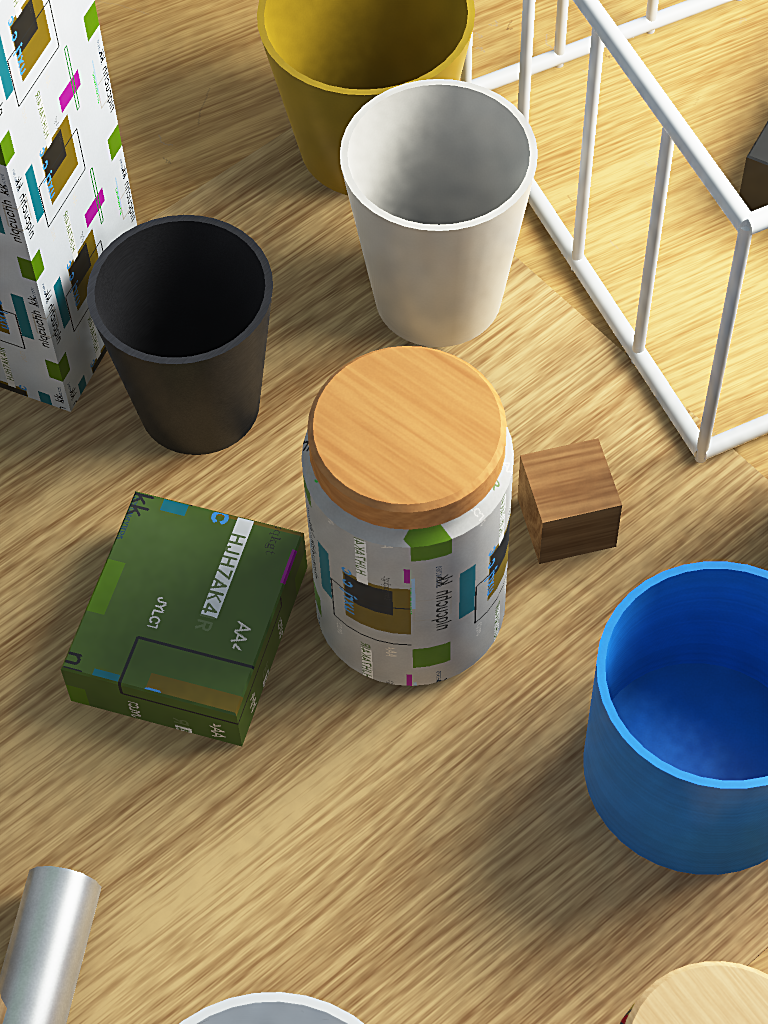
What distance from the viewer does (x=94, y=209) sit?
2.745 ft

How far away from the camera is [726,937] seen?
2.495ft

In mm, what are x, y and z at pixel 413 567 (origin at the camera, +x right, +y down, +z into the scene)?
(10, 19, 731)

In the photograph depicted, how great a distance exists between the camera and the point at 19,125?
749 millimetres

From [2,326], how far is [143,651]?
0.150 metres

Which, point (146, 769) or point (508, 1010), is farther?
point (146, 769)

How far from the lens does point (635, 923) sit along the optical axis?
76.4cm

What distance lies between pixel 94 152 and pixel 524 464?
0.672ft

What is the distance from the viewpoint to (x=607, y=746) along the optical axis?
738mm

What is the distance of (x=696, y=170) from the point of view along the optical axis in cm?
75.1

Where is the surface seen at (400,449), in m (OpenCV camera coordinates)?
(0.006, -0.021, 0.716)

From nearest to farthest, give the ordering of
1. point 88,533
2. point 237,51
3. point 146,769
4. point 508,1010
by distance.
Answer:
point 508,1010 < point 146,769 < point 88,533 < point 237,51

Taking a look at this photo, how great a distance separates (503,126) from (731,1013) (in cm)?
38.5

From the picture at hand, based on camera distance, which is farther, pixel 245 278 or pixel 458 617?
pixel 245 278

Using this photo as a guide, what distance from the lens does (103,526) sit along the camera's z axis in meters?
0.855

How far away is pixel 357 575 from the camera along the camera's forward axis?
745 mm

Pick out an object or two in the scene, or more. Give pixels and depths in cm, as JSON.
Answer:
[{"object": "block", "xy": [569, 500], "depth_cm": 81.9}, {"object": "jar", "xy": [408, 513], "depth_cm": 70.6}]

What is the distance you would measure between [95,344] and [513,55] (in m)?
0.249
